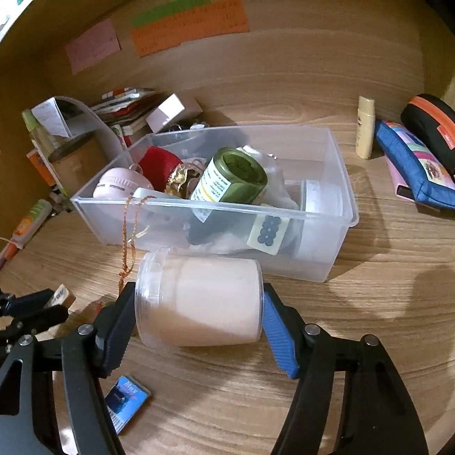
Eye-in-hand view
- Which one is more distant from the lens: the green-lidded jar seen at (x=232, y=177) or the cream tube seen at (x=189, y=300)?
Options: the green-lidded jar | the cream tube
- the green-lidded jar
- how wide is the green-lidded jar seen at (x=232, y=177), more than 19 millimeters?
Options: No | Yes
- Yes
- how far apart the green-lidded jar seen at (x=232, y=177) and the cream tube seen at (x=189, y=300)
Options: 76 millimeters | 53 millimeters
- 76 millimeters
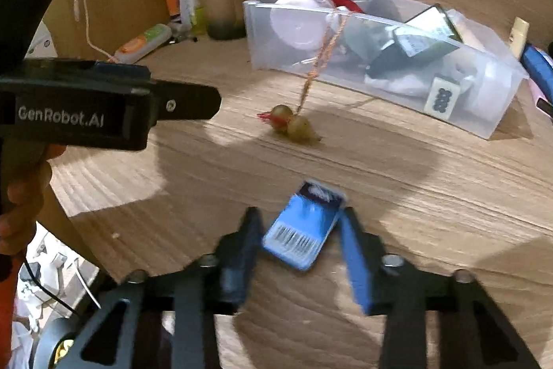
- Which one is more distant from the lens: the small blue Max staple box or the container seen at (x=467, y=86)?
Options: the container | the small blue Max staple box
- the container
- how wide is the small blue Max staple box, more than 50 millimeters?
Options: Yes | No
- No
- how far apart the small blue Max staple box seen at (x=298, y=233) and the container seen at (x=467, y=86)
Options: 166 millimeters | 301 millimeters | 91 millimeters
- 166 millimeters
